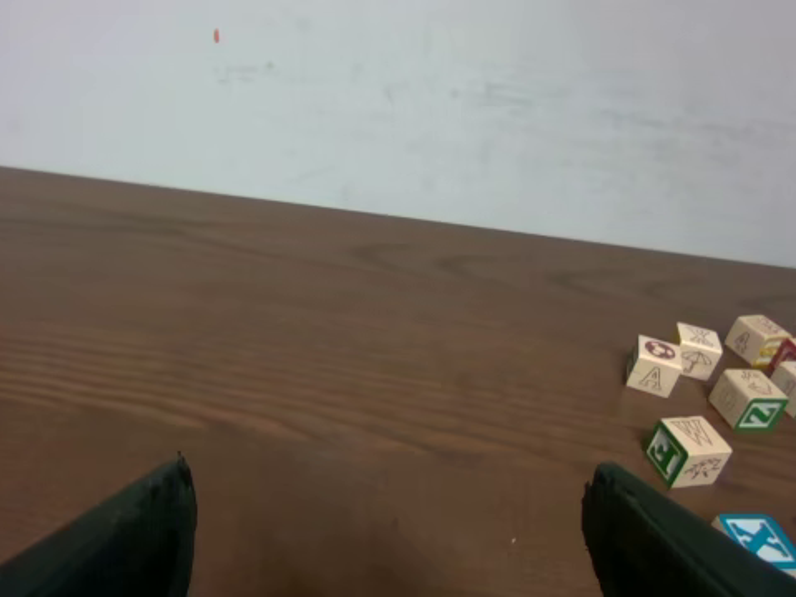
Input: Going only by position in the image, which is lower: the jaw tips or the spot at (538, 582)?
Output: the spot at (538, 582)
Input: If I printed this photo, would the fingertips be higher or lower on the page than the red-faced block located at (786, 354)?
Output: lower
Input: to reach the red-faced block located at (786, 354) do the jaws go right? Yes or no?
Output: yes
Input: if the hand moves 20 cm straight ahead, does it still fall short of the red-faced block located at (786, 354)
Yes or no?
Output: yes
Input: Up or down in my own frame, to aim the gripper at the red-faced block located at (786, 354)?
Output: down
